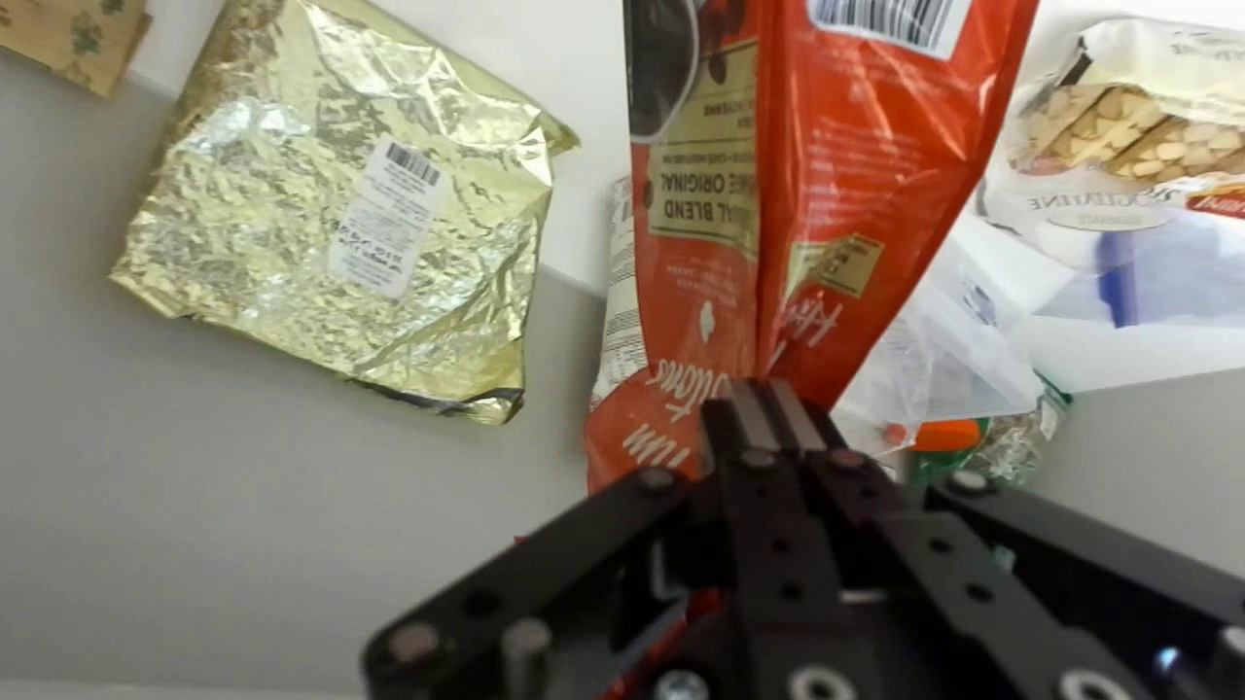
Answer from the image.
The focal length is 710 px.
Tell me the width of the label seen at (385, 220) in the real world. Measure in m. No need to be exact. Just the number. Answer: 0.05
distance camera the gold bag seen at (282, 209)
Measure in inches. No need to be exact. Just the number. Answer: 18
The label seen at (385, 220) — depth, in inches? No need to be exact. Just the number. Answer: 20
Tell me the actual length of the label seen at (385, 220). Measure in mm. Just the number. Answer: 110
